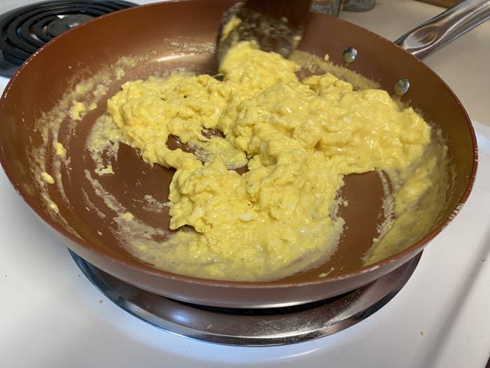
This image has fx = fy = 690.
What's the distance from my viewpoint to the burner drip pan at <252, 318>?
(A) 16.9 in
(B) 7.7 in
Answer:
(A) 16.9 in
